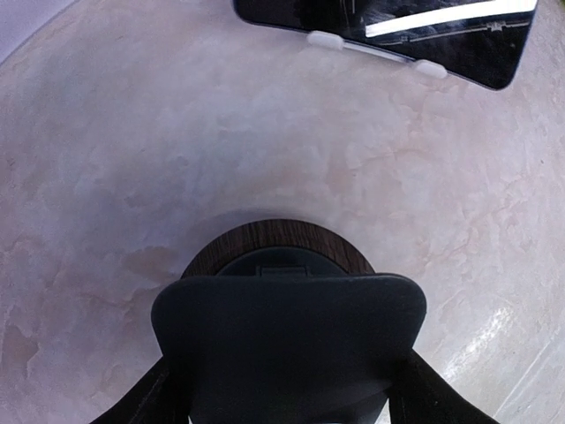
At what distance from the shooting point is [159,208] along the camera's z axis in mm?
140

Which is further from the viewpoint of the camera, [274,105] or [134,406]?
[274,105]

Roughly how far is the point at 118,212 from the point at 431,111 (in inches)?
6.77

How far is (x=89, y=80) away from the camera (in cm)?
14.9

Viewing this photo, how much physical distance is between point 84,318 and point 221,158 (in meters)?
0.108

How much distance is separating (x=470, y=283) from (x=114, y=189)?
0.188 meters

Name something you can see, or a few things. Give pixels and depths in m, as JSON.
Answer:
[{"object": "black phone", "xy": [388, 25], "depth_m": 0.118}]

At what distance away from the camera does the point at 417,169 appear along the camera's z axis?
147mm

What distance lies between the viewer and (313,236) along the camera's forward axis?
12.9 centimetres

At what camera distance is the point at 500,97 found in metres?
0.158

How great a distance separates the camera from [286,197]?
143 millimetres

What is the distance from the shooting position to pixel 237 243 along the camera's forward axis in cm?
12.7

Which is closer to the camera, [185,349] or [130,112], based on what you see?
[185,349]

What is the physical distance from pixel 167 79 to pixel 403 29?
0.400ft

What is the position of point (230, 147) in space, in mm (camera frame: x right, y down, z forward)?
(-25, -31, 145)

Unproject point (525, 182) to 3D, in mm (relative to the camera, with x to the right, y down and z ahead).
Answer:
(148, -18, 150)

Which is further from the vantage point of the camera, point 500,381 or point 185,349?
point 500,381

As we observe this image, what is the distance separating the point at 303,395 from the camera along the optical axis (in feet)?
0.246
